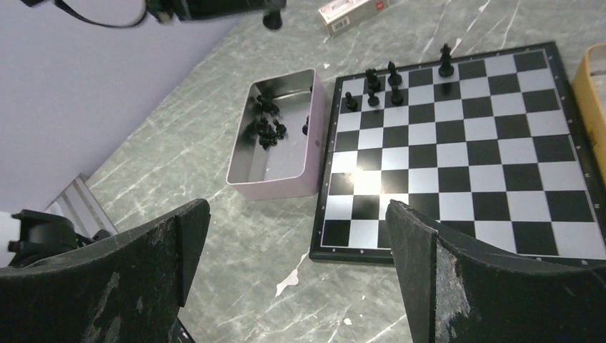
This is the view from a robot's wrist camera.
- the board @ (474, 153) sideways distance from gripper: Right: 7.4 in
- the black pawn @ (350, 101) depth along approach from fingertips: 10.8 in
- TCP lateral offset to the black pawn @ (350, 101): Right: 2.5 in
- approach-axis distance from the fingertips to the tan tray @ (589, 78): 7.2 in
